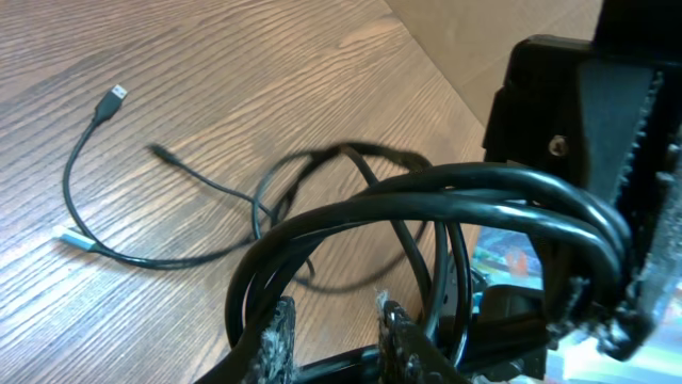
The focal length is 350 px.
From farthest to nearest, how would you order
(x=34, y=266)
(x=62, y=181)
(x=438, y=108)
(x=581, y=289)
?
(x=438, y=108), (x=62, y=181), (x=34, y=266), (x=581, y=289)

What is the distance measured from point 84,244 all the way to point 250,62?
29.9 centimetres

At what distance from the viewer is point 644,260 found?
0.070 metres

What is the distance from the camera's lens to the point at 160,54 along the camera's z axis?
1.286 feet

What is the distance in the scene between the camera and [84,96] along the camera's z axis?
0.329 m

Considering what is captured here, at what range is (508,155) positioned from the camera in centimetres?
15.0

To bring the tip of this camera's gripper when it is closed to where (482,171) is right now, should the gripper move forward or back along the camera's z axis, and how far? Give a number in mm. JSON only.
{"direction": "back", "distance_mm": 21}

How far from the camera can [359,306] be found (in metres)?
0.428

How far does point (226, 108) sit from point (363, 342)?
0.327 metres

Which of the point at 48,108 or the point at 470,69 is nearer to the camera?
the point at 48,108

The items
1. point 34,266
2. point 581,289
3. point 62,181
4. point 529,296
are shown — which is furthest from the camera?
point 529,296

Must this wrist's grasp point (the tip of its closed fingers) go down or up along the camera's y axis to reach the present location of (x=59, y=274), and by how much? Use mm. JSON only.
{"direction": "down", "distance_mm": 31}

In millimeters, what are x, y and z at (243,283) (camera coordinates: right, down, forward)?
(-26, 24, 92)

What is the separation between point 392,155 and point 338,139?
0.105 metres

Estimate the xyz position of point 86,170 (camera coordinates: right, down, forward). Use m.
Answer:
(-0.229, -0.020, 0.308)

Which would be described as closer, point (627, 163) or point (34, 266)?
point (627, 163)

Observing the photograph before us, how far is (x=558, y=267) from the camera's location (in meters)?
0.081

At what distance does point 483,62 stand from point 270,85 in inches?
19.61

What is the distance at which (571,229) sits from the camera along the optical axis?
6.9 cm

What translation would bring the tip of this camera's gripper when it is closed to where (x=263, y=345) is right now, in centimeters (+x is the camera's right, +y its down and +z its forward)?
(-1.4, -0.4, -2.9)

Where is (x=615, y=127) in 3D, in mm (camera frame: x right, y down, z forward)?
(73, -17, 92)

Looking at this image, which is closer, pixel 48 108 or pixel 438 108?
pixel 48 108

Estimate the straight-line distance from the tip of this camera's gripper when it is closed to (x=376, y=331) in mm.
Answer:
365

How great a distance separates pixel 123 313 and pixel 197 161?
16.1 centimetres

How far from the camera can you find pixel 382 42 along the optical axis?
68.7 cm

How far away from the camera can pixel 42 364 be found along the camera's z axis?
0.248 meters

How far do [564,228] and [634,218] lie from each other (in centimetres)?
2.7
